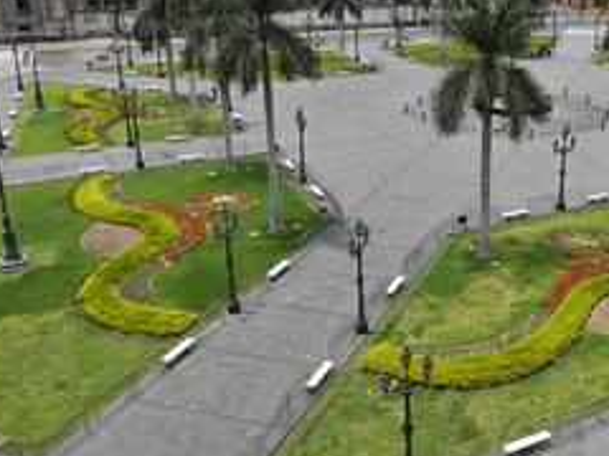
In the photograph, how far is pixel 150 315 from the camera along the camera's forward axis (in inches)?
1166

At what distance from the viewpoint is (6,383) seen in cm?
2729

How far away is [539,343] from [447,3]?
1544 centimetres

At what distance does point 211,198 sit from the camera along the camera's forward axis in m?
41.6

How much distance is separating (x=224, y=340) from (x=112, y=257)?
9.80 metres

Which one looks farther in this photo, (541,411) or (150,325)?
(150,325)

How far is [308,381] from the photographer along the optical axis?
81.8 ft

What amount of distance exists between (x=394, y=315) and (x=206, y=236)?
38.3ft

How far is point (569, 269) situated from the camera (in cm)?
2991

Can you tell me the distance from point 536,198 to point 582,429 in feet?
63.5

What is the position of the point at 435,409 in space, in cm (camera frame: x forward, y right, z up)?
(2293, 403, -547)

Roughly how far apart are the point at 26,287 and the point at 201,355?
989cm

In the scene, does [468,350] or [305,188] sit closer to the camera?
[468,350]

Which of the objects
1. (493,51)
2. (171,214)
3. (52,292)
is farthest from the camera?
(171,214)

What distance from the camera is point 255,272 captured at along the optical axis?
32707 mm

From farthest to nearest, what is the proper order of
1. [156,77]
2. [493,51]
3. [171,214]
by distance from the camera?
1. [156,77]
2. [171,214]
3. [493,51]

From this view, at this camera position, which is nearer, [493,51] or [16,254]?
[493,51]

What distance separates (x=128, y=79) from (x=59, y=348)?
50.9m

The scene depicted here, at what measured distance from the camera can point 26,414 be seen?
25.6 metres

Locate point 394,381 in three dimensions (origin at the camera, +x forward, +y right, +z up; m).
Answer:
(23.80, 2.91, -4.75)

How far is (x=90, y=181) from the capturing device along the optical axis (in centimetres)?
4517

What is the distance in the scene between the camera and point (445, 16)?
94.1 ft

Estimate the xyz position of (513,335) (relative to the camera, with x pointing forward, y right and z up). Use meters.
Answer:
(25.65, 7.31, -3.80)
